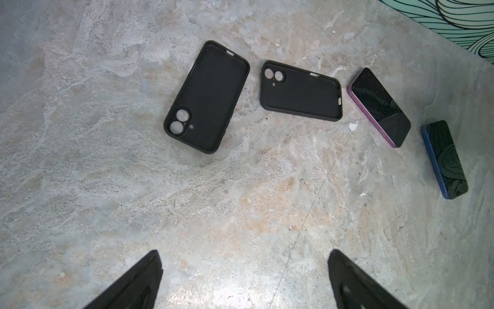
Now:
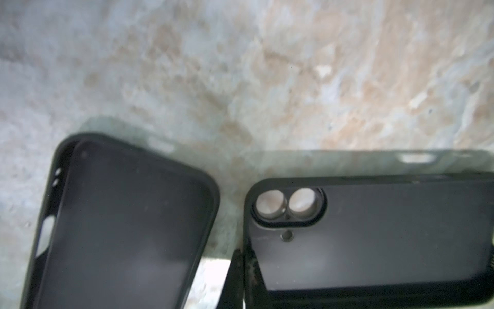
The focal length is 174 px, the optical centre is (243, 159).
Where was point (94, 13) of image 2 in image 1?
[217, 18]
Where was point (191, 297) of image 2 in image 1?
[236, 108]
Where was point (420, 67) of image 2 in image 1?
[302, 50]
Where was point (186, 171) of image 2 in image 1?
[239, 60]
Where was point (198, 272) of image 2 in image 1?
[240, 97]
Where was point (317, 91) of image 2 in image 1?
[276, 49]
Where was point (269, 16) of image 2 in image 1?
[262, 29]
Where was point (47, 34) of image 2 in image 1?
[203, 20]
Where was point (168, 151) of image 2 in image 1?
[233, 55]
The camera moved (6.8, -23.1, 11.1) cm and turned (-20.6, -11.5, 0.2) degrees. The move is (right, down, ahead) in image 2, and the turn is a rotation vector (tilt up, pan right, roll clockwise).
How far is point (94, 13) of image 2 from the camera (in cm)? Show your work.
In image 1: (217, 18)
Lens distortion: small, but non-square pixels can throw off triangulation
Depth ≈ 7.3 cm
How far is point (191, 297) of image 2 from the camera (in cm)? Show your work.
In image 1: (236, 108)
Lens distortion: small, but non-square pixels can throw off triangulation
Depth ≈ 10.1 cm
